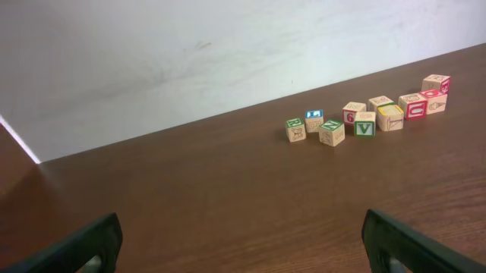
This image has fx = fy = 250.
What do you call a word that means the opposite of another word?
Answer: An antonym
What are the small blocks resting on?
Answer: They are resting on a dark brown surface that looks like a wooden tabletop.
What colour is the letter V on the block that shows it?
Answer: The letter V is green.
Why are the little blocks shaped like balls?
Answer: They aren't ball-shaped; the little blocks are cubes with flat sides.
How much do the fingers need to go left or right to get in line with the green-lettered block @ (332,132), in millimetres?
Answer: 141 right
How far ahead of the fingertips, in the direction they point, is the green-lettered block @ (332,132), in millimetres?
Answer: 284
